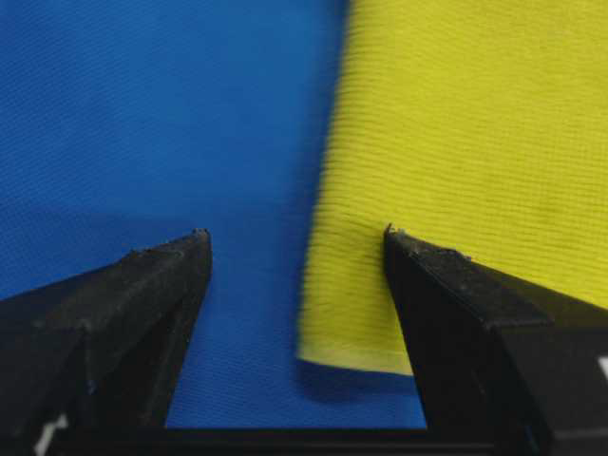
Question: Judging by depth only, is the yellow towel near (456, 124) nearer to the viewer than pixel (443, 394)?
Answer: nope

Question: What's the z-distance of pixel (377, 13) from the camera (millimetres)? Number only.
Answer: 173

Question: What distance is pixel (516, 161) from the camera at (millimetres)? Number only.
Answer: 170

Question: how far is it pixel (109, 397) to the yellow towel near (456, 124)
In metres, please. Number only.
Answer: 0.115

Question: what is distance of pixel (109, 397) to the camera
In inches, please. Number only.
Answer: 4.9

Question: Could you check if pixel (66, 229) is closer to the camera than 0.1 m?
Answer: nope

